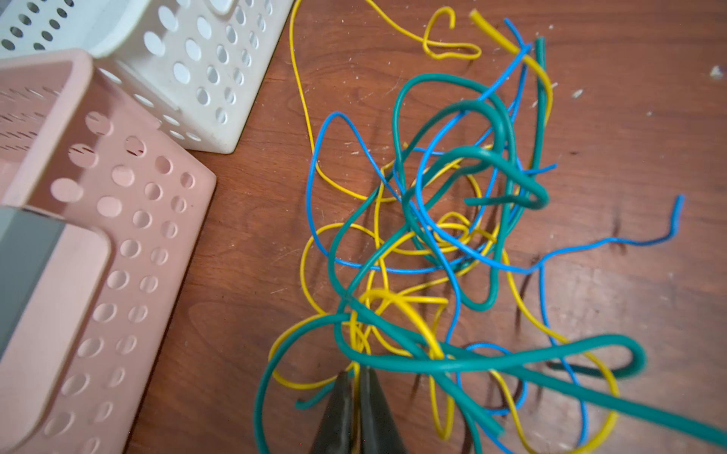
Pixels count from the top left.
depth of the pink basket located at (92,167): 10.4 centimeters
fingertip aim correction toward the pink basket located at (92,167): left: 10.9 centimeters / up: 6.3 centimeters
jaw alignment to the white basket located at (185,54): left: 8.8 centimeters / up: 10.6 centimeters
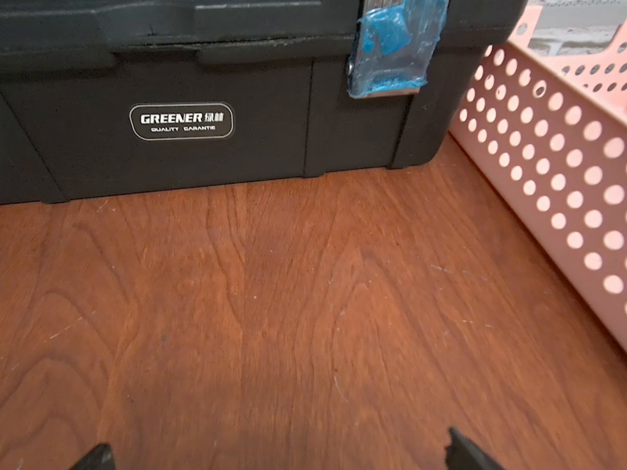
depth of the pink basket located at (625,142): 15.9 centimeters
fingertip aim correction toward the pink basket: right: 15.9 centimeters / up: 6.1 centimeters
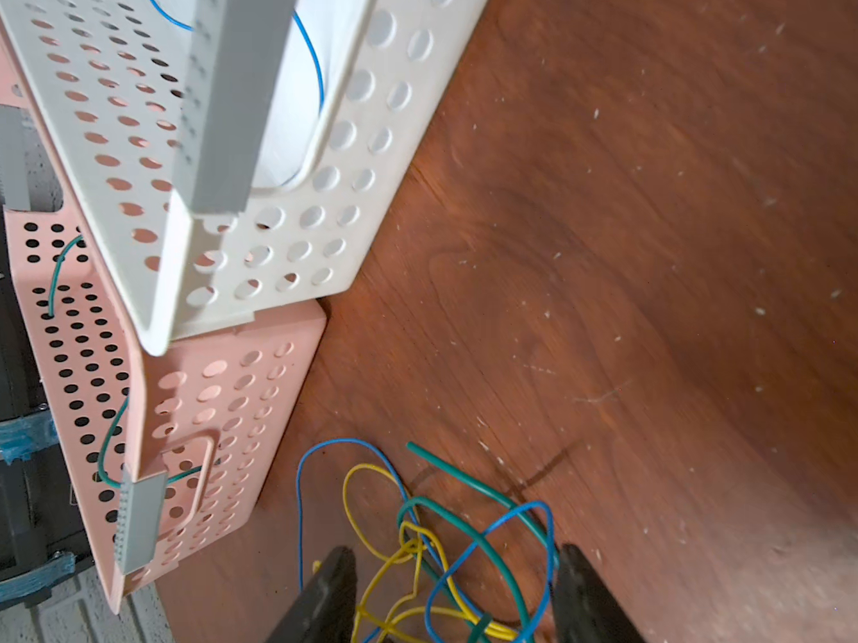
depth of the white basket located at (87,31): 22.3 centimeters
fingertip aim correction toward the white basket located at (87,31): left: 19.4 centimeters / up: 11.6 centimeters
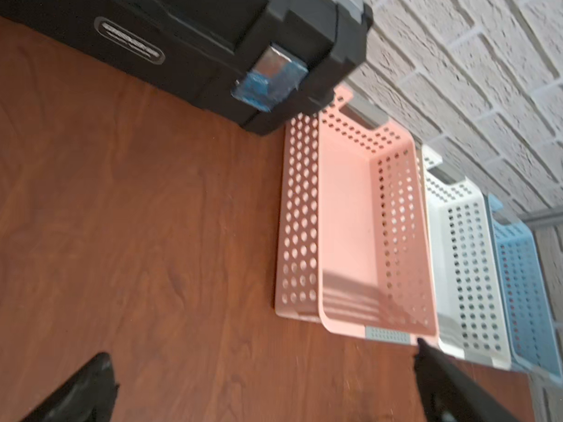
depth of the pink basket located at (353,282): 43.9 centimeters
